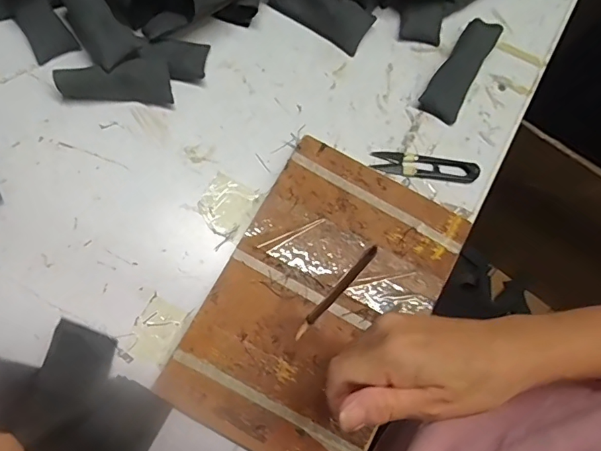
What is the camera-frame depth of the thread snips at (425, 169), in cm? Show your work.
Opposite edges: (373, 157), (480, 171)
Actual size parallel to the image plane ≈ 10.4 cm
Size in pixels = √((480 − 373)² + (171 − 157)²) = 108 px
Focal length ≈ 470 px
Depth = focal length × actual size / size in pixels = 470 × 10.4 / 108 = 45.3 cm
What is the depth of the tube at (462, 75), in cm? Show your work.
Opposite edges: (484, 21), (433, 116)
Actual size parallel to the image plane ≈ 10.6 cm
Size in pixels = √((484 − 433)² + (116 − 21)²) = 108 px
Depth = focal length × actual size / size in pixels = 470 × 10.6 / 108 = 46.1 cm
